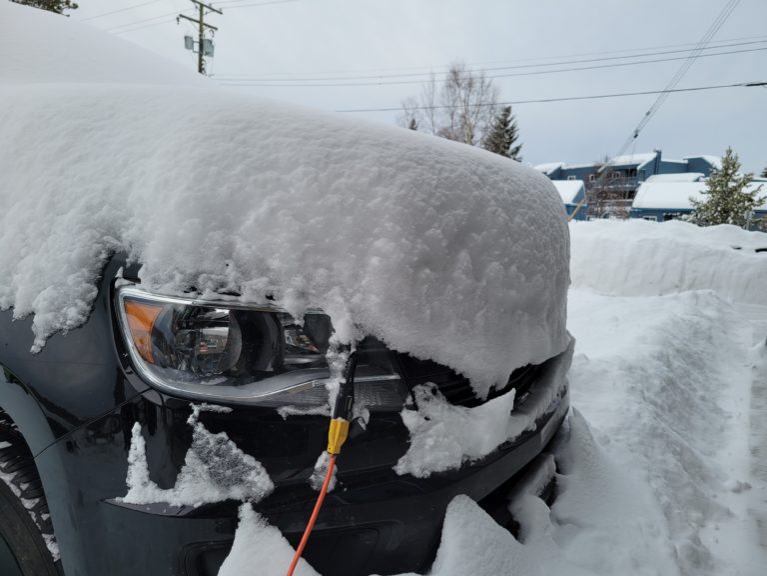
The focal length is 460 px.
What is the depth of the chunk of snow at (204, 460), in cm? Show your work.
Edge pixels: (126, 484), (274, 484)
Physical size ≈ 30.6 cm
Size in the image = 274 - 126 = 148 px
Depth = focal length · physical size / size in the image = 460 · 30.6 / 148 = 95.1 cm
